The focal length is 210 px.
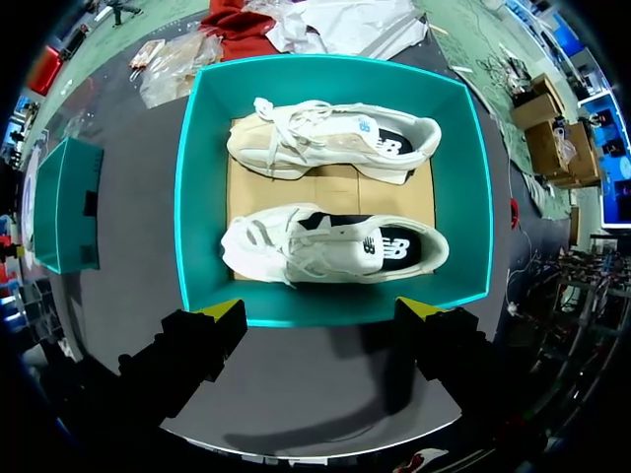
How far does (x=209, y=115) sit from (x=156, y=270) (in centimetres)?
29.7

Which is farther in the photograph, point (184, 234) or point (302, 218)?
point (302, 218)

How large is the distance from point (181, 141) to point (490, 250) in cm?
38.5

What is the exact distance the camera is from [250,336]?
1.044 ft

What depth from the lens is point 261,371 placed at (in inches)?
12.58

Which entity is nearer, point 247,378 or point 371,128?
point 371,128

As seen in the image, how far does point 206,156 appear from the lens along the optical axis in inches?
9.01

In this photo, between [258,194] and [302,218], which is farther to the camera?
[258,194]

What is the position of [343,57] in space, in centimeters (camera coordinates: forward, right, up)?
(18.5, 2.7, 19.9)

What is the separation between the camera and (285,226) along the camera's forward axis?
243 millimetres

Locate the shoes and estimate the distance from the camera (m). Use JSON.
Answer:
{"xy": [335, 247], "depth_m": 0.228}

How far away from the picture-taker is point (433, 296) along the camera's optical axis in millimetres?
221

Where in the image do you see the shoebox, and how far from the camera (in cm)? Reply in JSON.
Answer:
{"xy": [202, 197], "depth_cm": 22.6}

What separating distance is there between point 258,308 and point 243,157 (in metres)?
0.19

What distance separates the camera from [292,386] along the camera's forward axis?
1.063ft

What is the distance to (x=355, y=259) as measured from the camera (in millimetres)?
226

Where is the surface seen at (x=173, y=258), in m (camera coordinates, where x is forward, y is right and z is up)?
(0.307, -0.265, -0.057)

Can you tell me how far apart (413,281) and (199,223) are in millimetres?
305

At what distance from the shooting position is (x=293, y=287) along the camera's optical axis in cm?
28.0
